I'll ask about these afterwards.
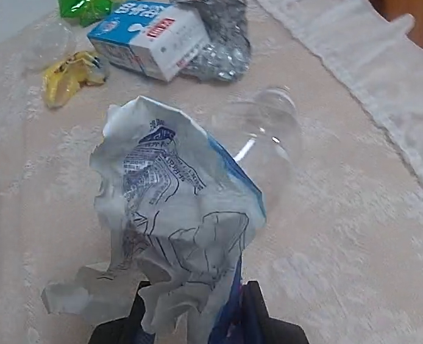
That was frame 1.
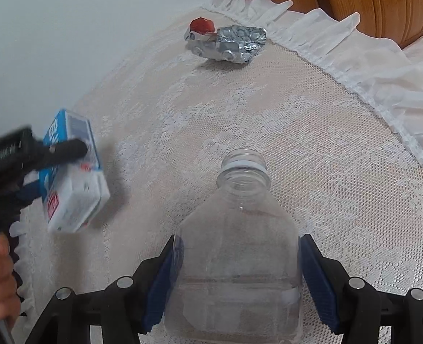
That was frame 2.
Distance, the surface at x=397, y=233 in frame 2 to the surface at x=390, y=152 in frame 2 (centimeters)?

The distance is about 6.2 centimeters.

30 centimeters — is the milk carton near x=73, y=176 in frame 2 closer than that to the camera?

yes

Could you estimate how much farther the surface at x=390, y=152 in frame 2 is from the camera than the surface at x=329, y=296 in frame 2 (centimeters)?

Approximately 6.4 centimeters.

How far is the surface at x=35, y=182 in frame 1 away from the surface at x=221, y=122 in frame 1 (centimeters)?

Straight line: 17.2 centimeters.

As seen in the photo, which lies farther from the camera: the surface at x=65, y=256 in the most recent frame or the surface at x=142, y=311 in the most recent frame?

The more distant is the surface at x=65, y=256 in the most recent frame.

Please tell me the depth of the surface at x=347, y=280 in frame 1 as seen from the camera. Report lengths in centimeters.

20.9 centimeters from the camera.

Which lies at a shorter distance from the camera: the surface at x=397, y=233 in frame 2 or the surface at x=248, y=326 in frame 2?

The closer one is the surface at x=248, y=326 in frame 2.

